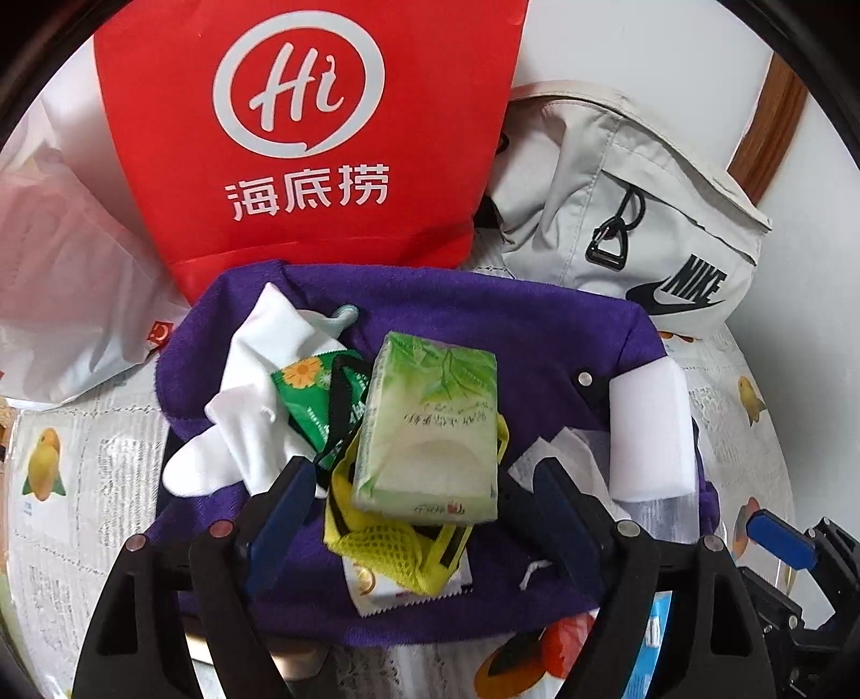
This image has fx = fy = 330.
Along the camera's axes, how far is it from the small green tissue pack at (425, 464) to the purple towel at (544, 333) in each of left/right, up/down and forward/back? No need to be exact.

9 cm to the right; 6 cm up; 12 cm forward

Suppose the fingers open to 10 cm. Is the small green tissue pack at (425, 464) too wide to slip between them?

no

